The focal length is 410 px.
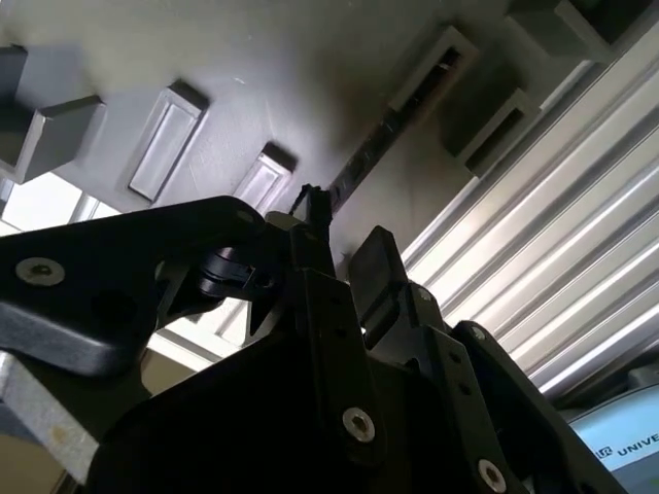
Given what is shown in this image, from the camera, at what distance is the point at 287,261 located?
106mm

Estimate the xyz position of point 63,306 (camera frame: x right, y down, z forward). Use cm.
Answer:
(-4.2, 1.0, 6.4)

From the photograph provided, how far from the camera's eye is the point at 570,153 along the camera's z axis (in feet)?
0.643

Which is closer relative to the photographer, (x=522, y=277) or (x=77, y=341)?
(x=77, y=341)

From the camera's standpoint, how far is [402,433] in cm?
7.3

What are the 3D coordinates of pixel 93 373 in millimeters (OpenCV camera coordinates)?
(-37, 20, 64)

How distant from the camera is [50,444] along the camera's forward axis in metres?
0.062

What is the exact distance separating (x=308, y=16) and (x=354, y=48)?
23mm

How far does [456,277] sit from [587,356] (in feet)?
0.365

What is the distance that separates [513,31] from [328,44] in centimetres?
7.6

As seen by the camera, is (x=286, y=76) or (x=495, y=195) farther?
(x=495, y=195)

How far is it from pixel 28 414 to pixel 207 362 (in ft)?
0.689

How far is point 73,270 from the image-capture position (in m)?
0.070

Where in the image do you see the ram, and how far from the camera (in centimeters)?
[370, 149], 18.1 centimeters

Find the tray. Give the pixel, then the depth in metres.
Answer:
[258,72], 0.174 metres

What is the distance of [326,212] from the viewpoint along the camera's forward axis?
13.8 cm

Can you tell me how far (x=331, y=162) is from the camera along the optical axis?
0.193 meters

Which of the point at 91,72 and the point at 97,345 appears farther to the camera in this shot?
the point at 91,72

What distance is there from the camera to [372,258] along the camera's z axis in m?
0.140
